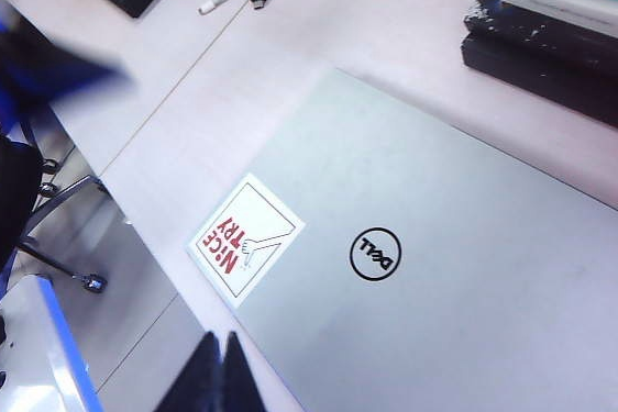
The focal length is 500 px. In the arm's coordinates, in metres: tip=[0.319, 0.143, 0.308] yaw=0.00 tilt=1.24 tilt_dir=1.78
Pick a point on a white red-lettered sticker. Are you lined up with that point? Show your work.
White red-lettered sticker: at (243, 238)
Going straight down, the gripper lands: below the image
Error right in the image ≈ -0.179 m
Error up in the image ≈ 0.172 m
Image right, in the arm's axes = (cos(yaw), sin(yaw)) = (cos(0.00), sin(0.00)) = (1.000, 0.000)
Image up, in the arm's axes = (-sin(yaw), cos(yaw)) = (0.000, 1.000)
Move = error right * image right + error up * image up = -0.179 * (1.000, 0.000) + 0.172 * (0.000, 1.000) = (-0.179, 0.172) m
New position = tip + move = (0.319, 0.143) + (-0.179, 0.172) = (0.140, 0.315) m
Length of the move = sqrt((-0.179)^2 + 0.172^2) = 0.248 m
Lined up (within 0.02 m)? 0.248 >= 0.02, so no
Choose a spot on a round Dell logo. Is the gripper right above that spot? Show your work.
Round Dell logo: at (374, 254)
Going straight down, the gripper lands: below the image
Error right in the image ≈ -0.057 m
Error up in the image ≈ 0.132 m
Image right, in the arm's axes = (cos(yaw), sin(yaw)) = (cos(0.00), sin(0.00)) = (1.000, 0.000)
Image up, in the arm's axes = (-sin(yaw), cos(yaw)) = (0.000, 1.000)
Move = error right * image right + error up * image up = -0.057 * (1.000, 0.000) + 0.132 * (0.000, 1.000) = (-0.057, 0.132) m
New position = tip + move = (0.319, 0.143) + (-0.057, 0.132) = (0.262, 0.275) m
Length of the move = sqrt((-0.057)^2 + 0.132^2) = 0.144 m
Lined up (within 0.02 m)? 0.144 >= 0.02, so no
